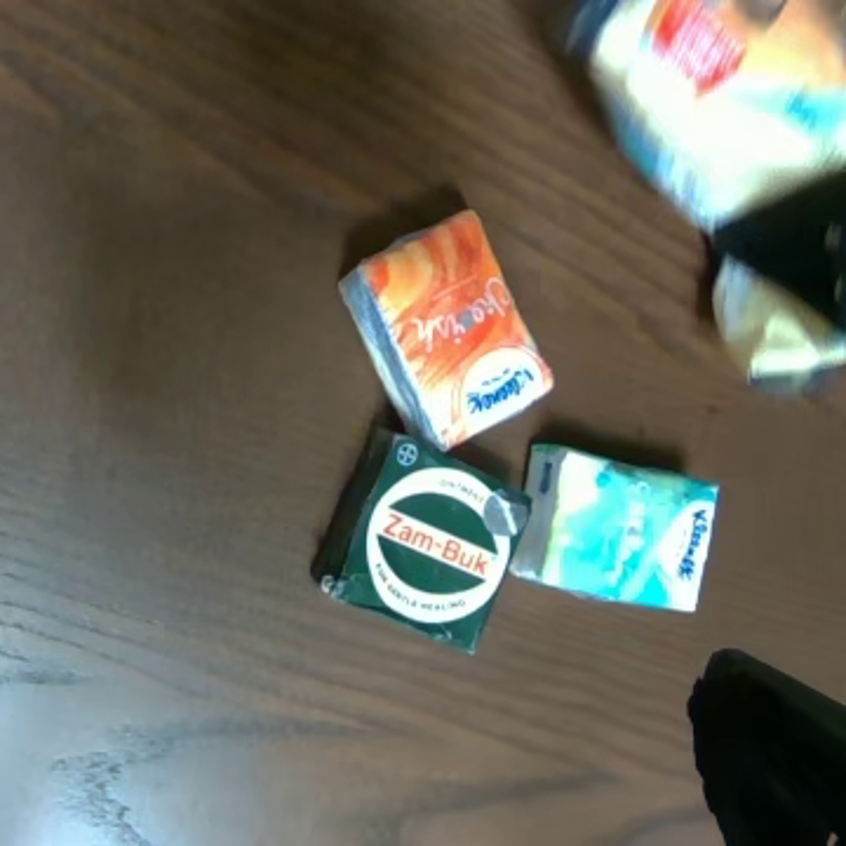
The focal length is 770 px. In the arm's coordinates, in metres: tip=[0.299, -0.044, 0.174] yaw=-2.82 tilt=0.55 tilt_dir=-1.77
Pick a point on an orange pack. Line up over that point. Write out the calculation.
Orange pack: at (464, 372)
Spot straight below the gripper: (166, 527)
Gap right in the picture ~ 0.100 m
Gap up in the picture ~ 0.055 m
Picture right, in the arm's axes = (cos(yaw), sin(yaw)) = (cos(-2.82), sin(-2.82)) = (-0.949, -0.316)
Picture up, in the arm's axes = (-sin(yaw), cos(yaw)) = (0.316, -0.949)
Move = gap right * picture right + gap up * picture up = 0.100 * (-0.949, -0.316) + 0.055 * (0.316, -0.949) = (-0.078, -0.084) m
New position = tip + move = (0.299, -0.044) + (-0.078, -0.084) = (0.221, -0.128) m
Length of the move = sqrt((-0.078)**2 + (-0.084)**2) = 0.115 m
Already lined up (within 0.02 m)? 0.115 >= 0.02, so no
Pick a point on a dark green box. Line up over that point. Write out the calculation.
Dark green box: at (426, 527)
Spot straight below the gripper: (166, 527)
Gap right in the picture ~ 0.089 m
Gap up in the picture ~ 0.000 m
Picture right, in the arm's axes = (cos(yaw), sin(yaw)) = (cos(-2.82), sin(-2.82)) = (-0.949, -0.316)
Picture up, in the arm's axes = (-sin(yaw), cos(yaw)) = (0.316, -0.949)
Move = gap right * picture right + gap up * picture up = 0.089 * (-0.949, -0.316) + 0.000 * (0.316, -0.949) = (-0.084, -0.028) m
New position = tip + move = (0.299, -0.044) + (-0.084, -0.028) = (0.215, -0.072) m
Length of the move = sqrt((-0.084)**2 + (-0.028)**2) = 0.089 m
Already lined up (within 0.02 m)? 0.089 >= 0.02, so no
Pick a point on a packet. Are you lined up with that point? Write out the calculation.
Packet: at (614, 544)
Spot straight below the gripper: (166, 527)
Gap right in the picture ~ 0.163 m
Gap up in the picture ~ -0.007 m
Picture right, in the arm's axes = (cos(yaw), sin(yaw)) = (cos(-2.82), sin(-2.82)) = (-0.949, -0.316)
Picture up, in the arm's axes = (-sin(yaw), cos(yaw)) = (0.316, -0.949)
Move = gap right * picture right + gap up * picture up = 0.163 * (-0.949, -0.316) + (-0.007) * (0.316, -0.949) = (-0.157, -0.045) m
New position = tip + move = (0.299, -0.044) + (-0.157, -0.045) = (0.142, -0.089) m
Length of the move = sqrt((-0.157)**2 + (-0.045)**2) = 0.163 m
Lined up (within 0.02 m)? 0.163 >= 0.02, so no
